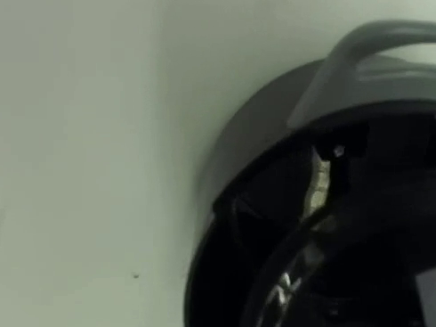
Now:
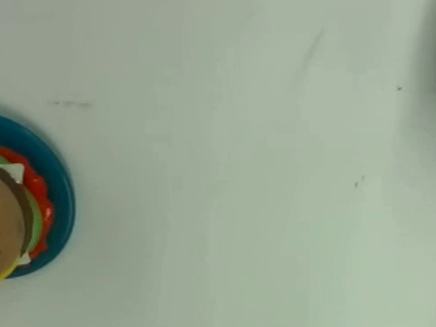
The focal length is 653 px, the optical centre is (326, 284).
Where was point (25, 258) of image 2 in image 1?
out of view
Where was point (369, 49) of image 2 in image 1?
[78, 233]
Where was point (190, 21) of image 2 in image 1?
out of view
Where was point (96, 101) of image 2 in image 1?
out of view
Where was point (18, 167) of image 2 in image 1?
out of view
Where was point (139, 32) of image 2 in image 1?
out of view
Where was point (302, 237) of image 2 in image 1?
out of view
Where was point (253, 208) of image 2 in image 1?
out of view
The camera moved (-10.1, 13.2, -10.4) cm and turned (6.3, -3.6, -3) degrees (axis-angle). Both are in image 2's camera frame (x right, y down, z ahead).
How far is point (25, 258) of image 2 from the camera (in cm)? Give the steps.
Same point in image 1: out of view, so can't triangulate
Depth by eye: about 37.1 cm
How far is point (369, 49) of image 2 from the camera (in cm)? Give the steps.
Same point in image 1: (78, 233)
Lens distortion: small
Without the rotation = (78, 233) rotated by (-6.3, 3.6, 3) degrees = (126, 294)
Parallax in y = 294 - 49 = 245 px
Pixels from centre = 294 - 284 = 10 px
Depth = (focal length * move down - pixels from centre * move ahead) / parallax = (653 * 13.2 - 10 * (-10.4)) / 245 = (8619.6 - (-104)) / 245 = 8723.6 / 245 = 35.6 cm
